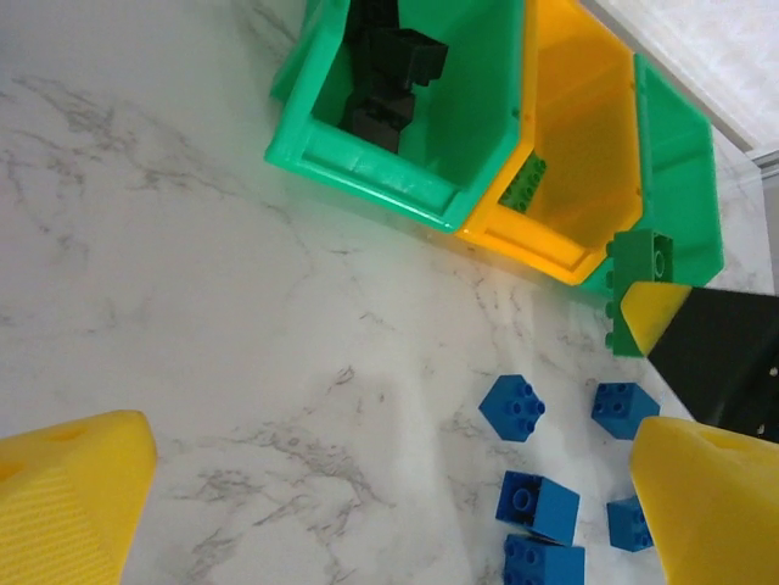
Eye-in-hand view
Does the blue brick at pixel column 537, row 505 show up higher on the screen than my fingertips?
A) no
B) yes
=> A)
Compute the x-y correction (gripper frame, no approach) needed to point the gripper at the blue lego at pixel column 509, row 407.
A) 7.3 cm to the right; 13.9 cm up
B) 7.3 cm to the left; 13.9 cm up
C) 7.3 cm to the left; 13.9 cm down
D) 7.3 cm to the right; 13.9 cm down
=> D)
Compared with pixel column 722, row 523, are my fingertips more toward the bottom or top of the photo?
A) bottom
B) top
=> B)
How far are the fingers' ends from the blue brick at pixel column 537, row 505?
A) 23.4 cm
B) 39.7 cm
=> A)
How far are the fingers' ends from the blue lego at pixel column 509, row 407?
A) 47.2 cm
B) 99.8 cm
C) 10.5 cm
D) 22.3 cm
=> D)
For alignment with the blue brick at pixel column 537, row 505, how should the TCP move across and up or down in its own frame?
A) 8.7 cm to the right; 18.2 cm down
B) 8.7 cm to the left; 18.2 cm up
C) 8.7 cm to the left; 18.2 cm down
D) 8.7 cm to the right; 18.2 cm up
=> A)
